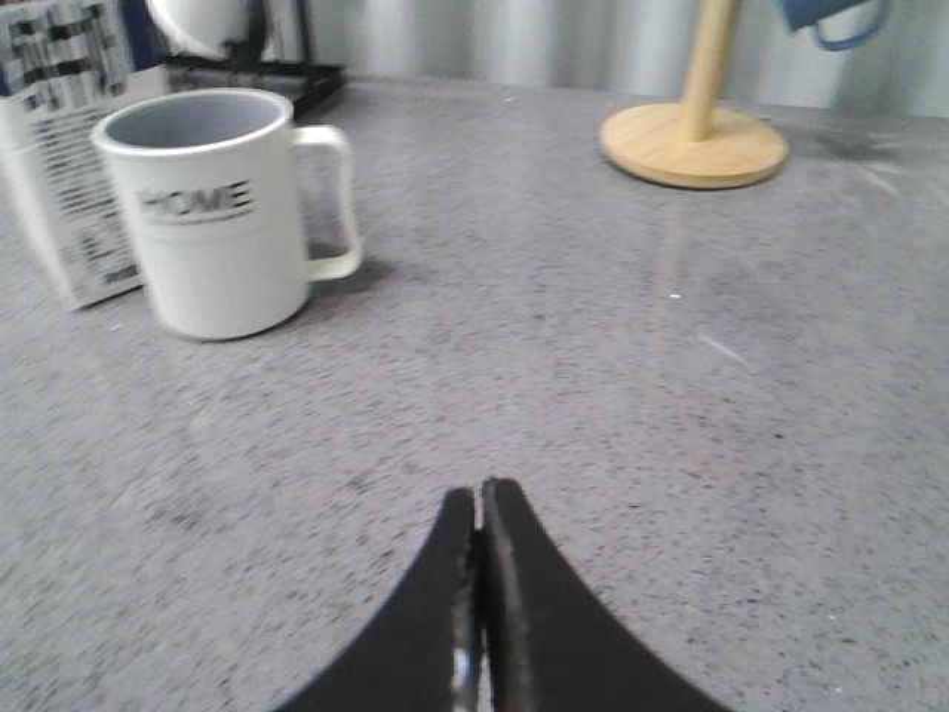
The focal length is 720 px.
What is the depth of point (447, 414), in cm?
30.4
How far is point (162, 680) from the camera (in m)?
0.213
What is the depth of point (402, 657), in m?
0.070
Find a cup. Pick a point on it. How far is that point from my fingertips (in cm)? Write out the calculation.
Where the fingertips would meet: at (484, 538), depth ≈ 11.7 cm
Cup: at (199, 162), depth ≈ 29.1 cm
Ahead = object depth − fingertip depth = 29.1 − 11.7 = 17.4 cm
Right of the fingertips ≈ -11.3 cm
Down from the fingertips ≈ -10.3 cm
Distance = √(ahead² + right² + down²) = √(17.4² + (-11.3)² + (-10.3)²) = 23.2 cm
